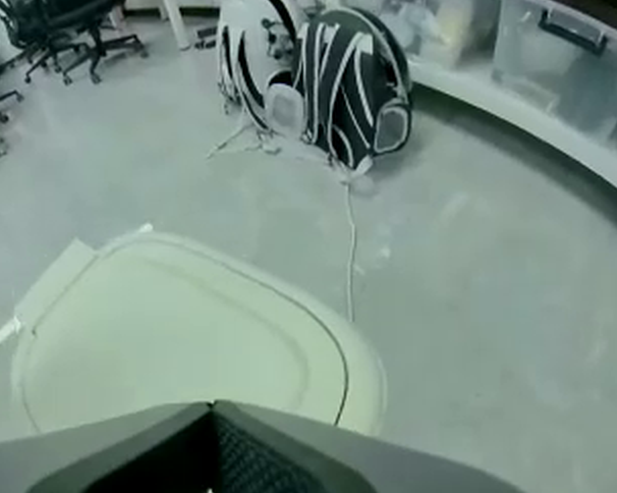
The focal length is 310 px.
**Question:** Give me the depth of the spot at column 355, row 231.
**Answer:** 31.7 in

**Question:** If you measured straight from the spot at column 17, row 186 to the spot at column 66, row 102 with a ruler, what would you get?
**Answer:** 32.6 in

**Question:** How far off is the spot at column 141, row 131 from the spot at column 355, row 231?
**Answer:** 38.6 in

